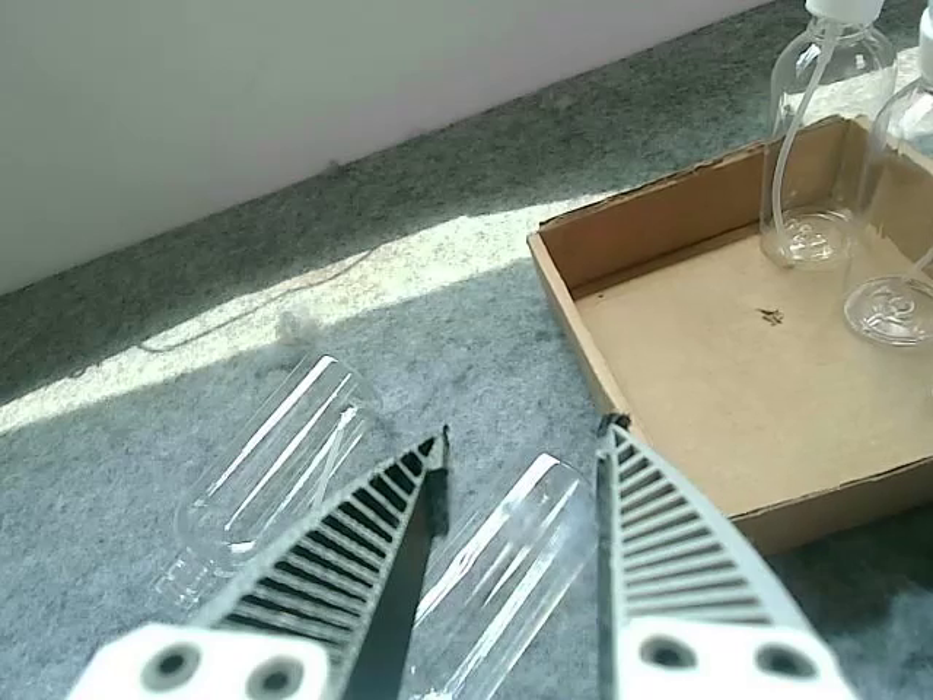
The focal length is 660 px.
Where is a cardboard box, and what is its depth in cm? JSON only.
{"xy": [798, 422], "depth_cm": 24.1}
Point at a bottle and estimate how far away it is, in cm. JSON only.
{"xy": [834, 72], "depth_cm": 22.9}
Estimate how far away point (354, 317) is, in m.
0.352
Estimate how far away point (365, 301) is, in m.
0.357
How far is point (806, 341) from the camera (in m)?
0.263
